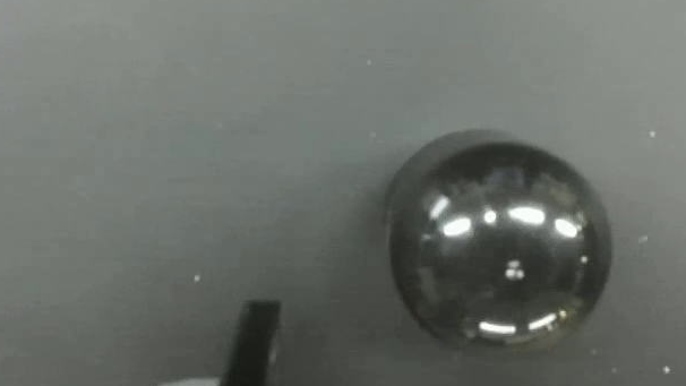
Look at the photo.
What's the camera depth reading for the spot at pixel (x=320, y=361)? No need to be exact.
around 24 cm
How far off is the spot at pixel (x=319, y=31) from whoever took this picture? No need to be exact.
around 22 cm
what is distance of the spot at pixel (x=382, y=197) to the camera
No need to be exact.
around 23 cm
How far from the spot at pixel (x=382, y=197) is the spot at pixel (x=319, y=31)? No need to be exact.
around 5 cm
